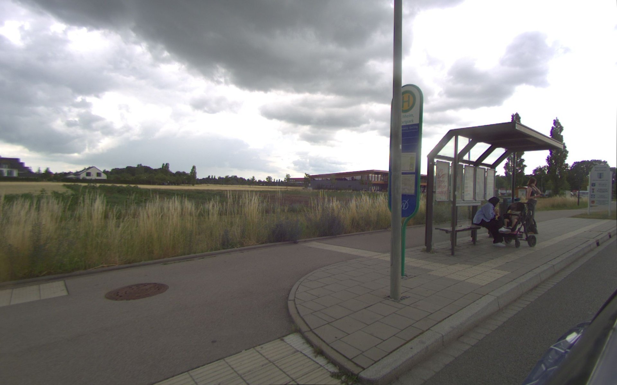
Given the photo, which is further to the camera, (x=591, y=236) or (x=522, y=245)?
(x=591, y=236)

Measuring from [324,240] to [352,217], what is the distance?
90.4 inches

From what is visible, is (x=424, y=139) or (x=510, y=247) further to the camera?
(x=510, y=247)

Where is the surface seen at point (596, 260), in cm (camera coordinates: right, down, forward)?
(628, 149, 686)

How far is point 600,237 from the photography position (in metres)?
9.21

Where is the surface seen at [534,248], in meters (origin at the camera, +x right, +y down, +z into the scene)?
(5.25, 1.31, 7.27)

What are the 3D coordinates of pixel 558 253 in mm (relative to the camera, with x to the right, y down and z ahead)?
(5336, 1308, 6714)

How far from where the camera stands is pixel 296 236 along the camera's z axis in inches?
322

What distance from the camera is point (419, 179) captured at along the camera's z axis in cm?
485

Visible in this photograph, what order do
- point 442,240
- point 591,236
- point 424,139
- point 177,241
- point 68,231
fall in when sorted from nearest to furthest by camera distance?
point 424,139 < point 68,231 < point 177,241 < point 442,240 < point 591,236

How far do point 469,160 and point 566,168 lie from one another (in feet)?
226

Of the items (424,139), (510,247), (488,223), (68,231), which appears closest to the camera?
(424,139)

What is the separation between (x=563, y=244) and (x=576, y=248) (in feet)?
1.67

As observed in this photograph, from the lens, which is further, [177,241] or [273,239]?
[273,239]

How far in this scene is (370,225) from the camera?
1078 centimetres

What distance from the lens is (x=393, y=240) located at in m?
8.46

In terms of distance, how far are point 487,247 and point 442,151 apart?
2428mm

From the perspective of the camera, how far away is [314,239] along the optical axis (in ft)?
28.5

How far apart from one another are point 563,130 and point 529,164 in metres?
8.46

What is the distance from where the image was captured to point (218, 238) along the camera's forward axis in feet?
25.4

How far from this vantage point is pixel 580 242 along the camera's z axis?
8187 mm

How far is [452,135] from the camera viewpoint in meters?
6.73

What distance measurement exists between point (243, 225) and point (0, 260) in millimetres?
4477
